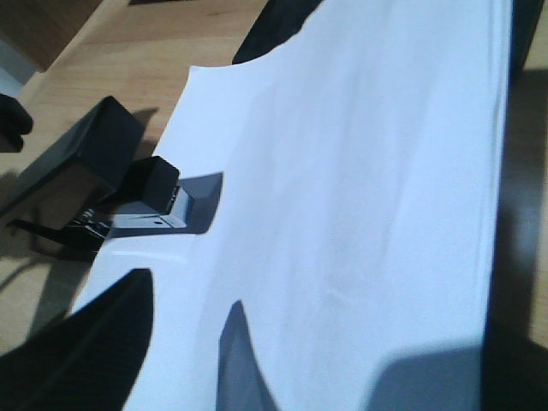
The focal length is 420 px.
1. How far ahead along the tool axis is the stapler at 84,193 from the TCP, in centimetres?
5.9 centimetres
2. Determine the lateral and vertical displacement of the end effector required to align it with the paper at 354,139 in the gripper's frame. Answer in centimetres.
3.1 centimetres right, 3.1 centimetres up
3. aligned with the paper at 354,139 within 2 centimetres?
no
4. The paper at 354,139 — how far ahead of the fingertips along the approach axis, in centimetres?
5.8 centimetres
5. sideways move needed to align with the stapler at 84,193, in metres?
0.077 metres left
